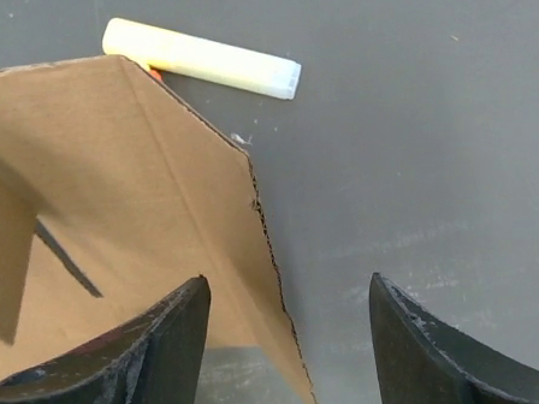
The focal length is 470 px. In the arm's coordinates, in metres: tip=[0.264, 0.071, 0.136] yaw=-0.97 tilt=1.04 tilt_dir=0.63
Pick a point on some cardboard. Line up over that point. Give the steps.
Cardboard: pixel (86, 147)
Spot straight below the gripper: (303, 294)
Error right in the picture: about -0.064 m
Error up in the picture: about 0.043 m
Picture right, in the arm's axes = (cos(yaw), sin(yaw)) = (cos(-0.97), sin(-0.97)) = (0.565, -0.825)
Picture up, in the arm's axes = (-sin(yaw), cos(yaw)) = (0.825, 0.565)
Move = error right * picture right + error up * picture up = -0.064 * (0.565, -0.825) + 0.043 * (0.825, 0.565) = (-0.001, 0.077) m
Goal = tip + move = (0.264, 0.071) + (-0.001, 0.077) = (0.263, 0.148) m
Length of the move = sqrt((-0.001)^2 + 0.077^2) = 0.077 m
Lined up to begin with (within 0.02 m)? 0.077 >= 0.02, so no
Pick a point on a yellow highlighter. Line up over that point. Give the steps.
Yellow highlighter: pixel (163, 49)
Spot straight below the gripper: (303, 294)
Error right in the picture: about -0.081 m
Error up in the picture: about 0.139 m
Picture right, in the arm's axes = (cos(yaw), sin(yaw)) = (cos(-0.97), sin(-0.97)) = (0.565, -0.825)
Picture up, in the arm's axes = (-sin(yaw), cos(yaw)) = (0.825, 0.565)
Move = error right * picture right + error up * picture up = -0.081 * (0.565, -0.825) + 0.139 * (0.825, 0.565) = (0.069, 0.145) m
Goal = tip + move = (0.264, 0.071) + (0.069, 0.145) = (0.333, 0.216) m
Length of the move = sqrt(0.069^2 + 0.145^2) = 0.161 m
Lined up to begin with (within 0.02 m)? 0.161 >= 0.02, so no
